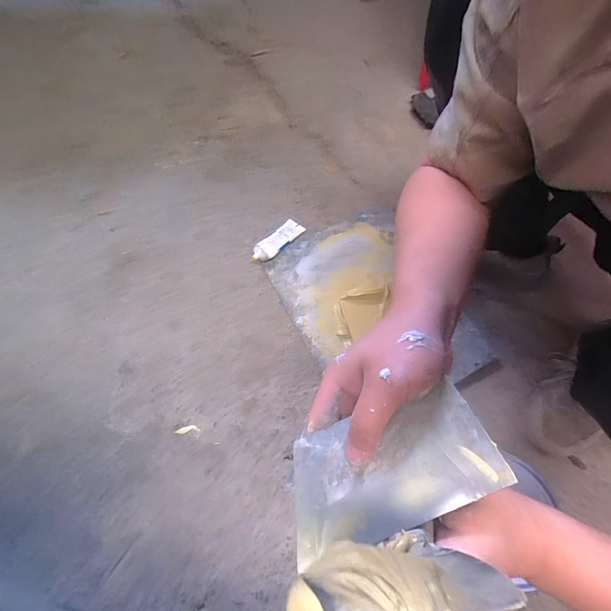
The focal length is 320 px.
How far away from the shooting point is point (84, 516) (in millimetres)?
573

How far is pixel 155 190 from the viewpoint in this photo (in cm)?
84.7

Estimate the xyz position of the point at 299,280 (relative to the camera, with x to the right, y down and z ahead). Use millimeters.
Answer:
(-13, -56, 717)

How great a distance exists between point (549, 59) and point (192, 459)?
2.303ft

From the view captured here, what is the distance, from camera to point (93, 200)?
2.739ft

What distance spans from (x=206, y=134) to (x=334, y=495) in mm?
1001

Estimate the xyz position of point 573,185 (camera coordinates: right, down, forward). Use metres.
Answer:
(0.234, -0.105, 0.276)

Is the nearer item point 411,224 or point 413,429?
point 413,429

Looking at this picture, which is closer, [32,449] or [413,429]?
[413,429]

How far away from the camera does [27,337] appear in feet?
2.30

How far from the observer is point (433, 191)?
1.141ft

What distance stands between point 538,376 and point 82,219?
1.11m

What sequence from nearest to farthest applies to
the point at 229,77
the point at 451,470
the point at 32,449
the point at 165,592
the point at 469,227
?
1. the point at 451,470
2. the point at 469,227
3. the point at 165,592
4. the point at 32,449
5. the point at 229,77

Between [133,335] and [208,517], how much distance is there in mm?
399

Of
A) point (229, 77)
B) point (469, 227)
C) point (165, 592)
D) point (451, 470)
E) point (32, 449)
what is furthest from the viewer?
point (229, 77)

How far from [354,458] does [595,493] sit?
0.64m

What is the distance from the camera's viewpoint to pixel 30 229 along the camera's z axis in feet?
2.65

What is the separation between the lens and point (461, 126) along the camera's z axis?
292 millimetres

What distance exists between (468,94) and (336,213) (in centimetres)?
52.2

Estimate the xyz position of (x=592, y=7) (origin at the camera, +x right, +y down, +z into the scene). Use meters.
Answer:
(0.158, -0.164, 0.174)

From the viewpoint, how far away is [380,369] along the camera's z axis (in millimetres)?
209

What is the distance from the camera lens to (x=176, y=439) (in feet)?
2.01
